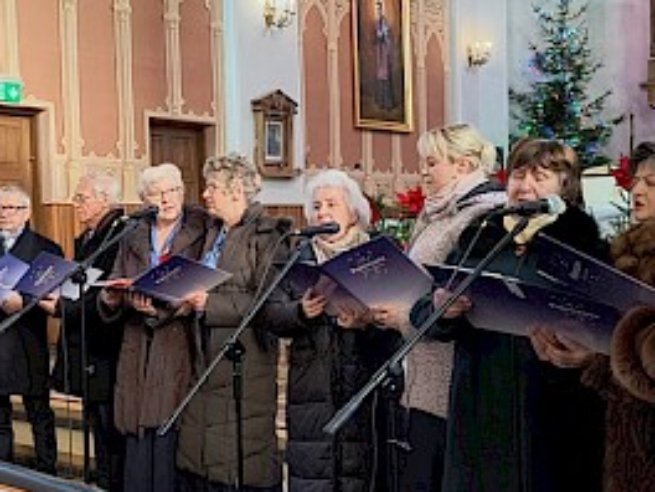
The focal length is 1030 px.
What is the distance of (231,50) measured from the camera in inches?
371

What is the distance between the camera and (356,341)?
3.12 m

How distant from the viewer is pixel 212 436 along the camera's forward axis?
10.6 ft

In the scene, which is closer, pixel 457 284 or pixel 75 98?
pixel 457 284

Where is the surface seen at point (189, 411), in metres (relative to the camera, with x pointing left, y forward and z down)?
(0.44, 3.27, 0.53)

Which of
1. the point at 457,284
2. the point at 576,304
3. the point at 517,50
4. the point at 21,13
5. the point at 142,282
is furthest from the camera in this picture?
the point at 517,50

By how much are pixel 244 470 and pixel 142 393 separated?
42cm

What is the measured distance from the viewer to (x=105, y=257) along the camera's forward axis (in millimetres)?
3995

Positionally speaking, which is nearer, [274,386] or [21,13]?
[274,386]

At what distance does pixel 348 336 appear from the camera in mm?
3140

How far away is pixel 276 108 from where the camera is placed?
9.70 metres

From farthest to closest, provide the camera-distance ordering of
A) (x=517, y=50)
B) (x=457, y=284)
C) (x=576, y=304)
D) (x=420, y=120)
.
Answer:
(x=517, y=50) > (x=420, y=120) > (x=457, y=284) > (x=576, y=304)

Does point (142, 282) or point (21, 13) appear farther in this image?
point (21, 13)

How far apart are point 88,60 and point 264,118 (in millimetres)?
1961

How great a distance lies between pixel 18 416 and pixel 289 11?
5315 mm

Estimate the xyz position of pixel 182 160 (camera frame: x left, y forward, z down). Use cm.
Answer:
(131, 919, -77)

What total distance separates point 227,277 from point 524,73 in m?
12.4

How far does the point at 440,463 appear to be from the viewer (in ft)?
8.79

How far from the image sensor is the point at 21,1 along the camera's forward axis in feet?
25.2

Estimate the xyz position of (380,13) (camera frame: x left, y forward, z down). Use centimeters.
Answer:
(-58, 1163, -259)

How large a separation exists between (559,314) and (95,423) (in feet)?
8.82

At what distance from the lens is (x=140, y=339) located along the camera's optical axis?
3.38 meters

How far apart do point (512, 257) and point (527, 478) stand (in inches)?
18.7
